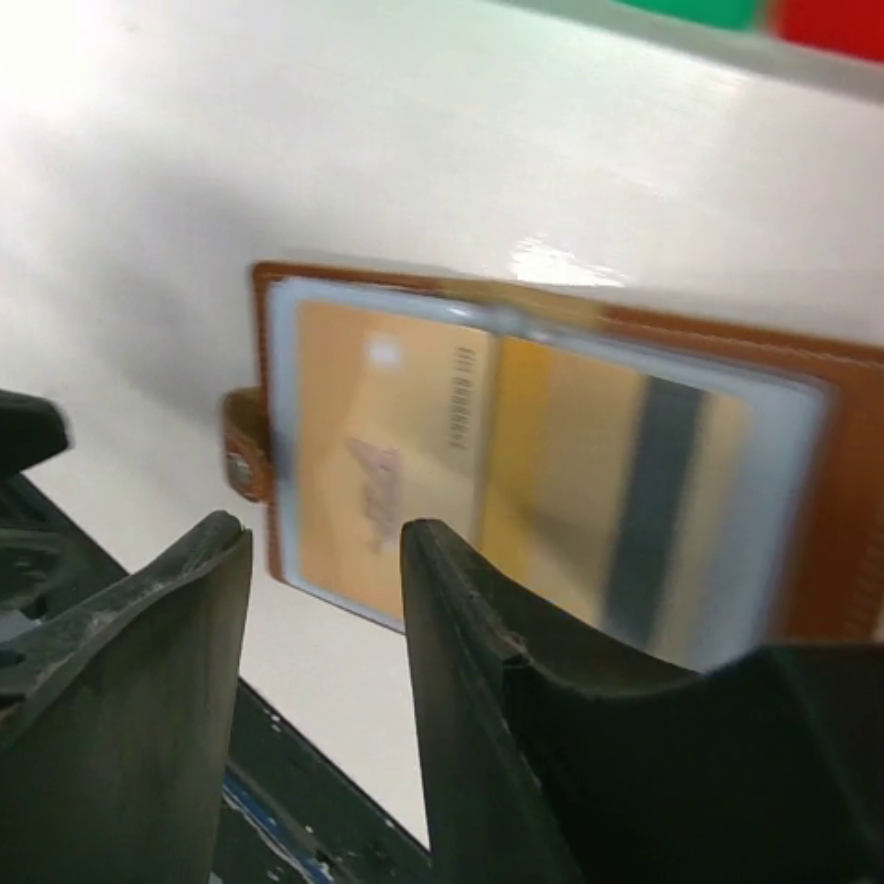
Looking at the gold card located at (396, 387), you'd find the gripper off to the left in this shot.
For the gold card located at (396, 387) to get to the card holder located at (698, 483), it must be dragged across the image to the right.
